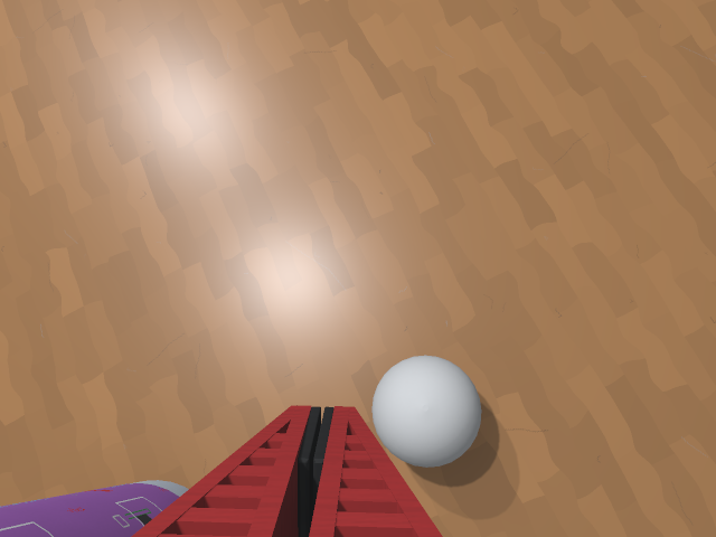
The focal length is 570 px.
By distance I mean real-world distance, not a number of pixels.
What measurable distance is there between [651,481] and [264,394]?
0.16 meters

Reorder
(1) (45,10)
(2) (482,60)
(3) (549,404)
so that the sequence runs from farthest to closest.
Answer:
(1) (45,10), (2) (482,60), (3) (549,404)

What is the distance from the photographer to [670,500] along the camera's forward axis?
213mm

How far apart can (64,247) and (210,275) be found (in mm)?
77

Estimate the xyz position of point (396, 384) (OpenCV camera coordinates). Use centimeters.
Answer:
(1.4, 4.1, 20.3)

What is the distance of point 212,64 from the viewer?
294 millimetres

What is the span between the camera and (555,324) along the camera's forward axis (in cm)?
23.6

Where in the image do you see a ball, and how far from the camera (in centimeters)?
(426, 411), 19.4 centimeters

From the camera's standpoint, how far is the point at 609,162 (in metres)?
0.25

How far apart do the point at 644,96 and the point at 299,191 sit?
0.537ft

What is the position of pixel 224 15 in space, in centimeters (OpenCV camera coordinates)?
(-7.1, -13.5, 30.1)

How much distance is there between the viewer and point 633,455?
219 mm

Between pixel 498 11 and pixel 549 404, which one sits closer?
pixel 549 404

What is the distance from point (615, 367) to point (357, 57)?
187 mm

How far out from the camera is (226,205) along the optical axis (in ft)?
0.89

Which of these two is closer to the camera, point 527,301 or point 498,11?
point 527,301

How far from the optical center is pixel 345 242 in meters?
0.26

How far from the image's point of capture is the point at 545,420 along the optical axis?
226mm
